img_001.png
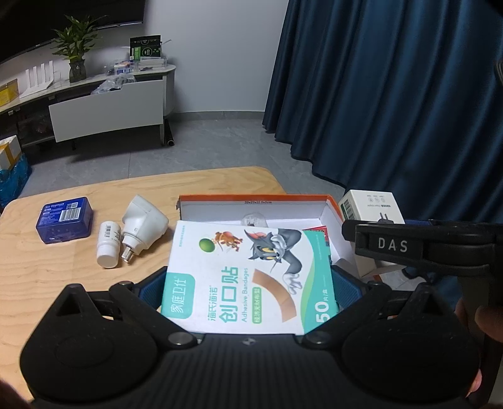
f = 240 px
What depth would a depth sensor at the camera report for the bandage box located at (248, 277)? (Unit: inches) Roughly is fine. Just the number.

5

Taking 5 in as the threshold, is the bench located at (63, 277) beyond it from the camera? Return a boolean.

true

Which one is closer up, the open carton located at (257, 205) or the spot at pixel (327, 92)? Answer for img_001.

open carton located at (257, 205)

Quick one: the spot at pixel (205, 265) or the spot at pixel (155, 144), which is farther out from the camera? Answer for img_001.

spot at pixel (155, 144)

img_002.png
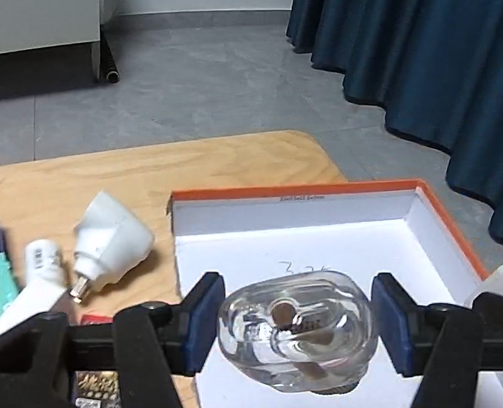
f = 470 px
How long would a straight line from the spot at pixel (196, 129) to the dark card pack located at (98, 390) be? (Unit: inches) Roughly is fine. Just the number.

38

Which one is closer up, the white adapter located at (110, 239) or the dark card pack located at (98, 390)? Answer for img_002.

dark card pack

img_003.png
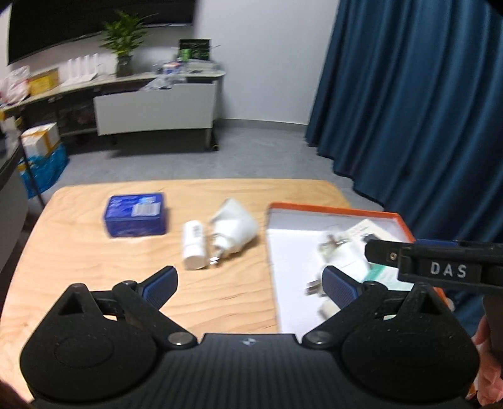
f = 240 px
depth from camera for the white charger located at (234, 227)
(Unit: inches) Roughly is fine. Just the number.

11

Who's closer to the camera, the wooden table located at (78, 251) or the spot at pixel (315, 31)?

wooden table located at (78, 251)

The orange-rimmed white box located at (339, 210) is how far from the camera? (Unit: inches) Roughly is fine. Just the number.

13

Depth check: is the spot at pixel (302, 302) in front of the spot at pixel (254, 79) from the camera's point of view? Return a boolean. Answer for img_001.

true

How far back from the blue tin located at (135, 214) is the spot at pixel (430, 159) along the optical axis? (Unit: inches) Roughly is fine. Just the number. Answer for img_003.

18

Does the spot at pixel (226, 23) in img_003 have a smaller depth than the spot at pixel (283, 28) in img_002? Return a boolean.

true

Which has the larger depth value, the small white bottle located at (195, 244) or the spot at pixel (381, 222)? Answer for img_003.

spot at pixel (381, 222)

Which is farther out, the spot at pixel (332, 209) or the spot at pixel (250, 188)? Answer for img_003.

spot at pixel (250, 188)

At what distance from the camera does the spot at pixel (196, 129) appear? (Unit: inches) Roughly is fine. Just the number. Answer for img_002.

46

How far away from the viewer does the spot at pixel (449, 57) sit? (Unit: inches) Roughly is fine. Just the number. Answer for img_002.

41

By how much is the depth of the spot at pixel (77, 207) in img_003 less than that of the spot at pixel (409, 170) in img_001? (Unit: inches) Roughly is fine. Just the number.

15

